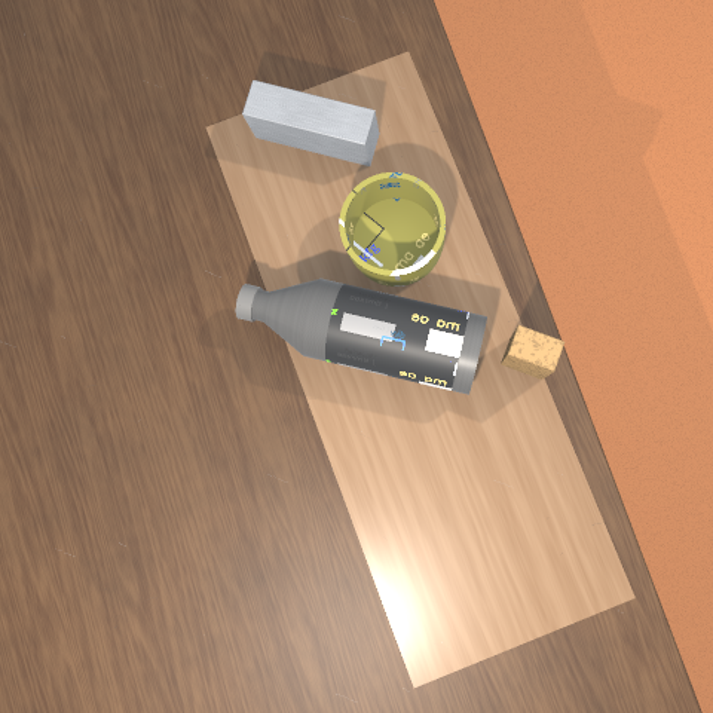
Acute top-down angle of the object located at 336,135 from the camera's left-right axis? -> 16°
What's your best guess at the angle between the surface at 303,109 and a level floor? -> 0°
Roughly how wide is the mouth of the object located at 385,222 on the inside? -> 8 cm
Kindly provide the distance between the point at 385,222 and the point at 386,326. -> 12 cm
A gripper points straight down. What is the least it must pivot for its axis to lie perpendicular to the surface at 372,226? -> 0°
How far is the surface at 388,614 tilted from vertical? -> 85°
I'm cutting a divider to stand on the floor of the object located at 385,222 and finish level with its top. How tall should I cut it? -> 5 cm
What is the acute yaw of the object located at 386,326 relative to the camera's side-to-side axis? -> 14°
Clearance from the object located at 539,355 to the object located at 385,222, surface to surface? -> 9 cm
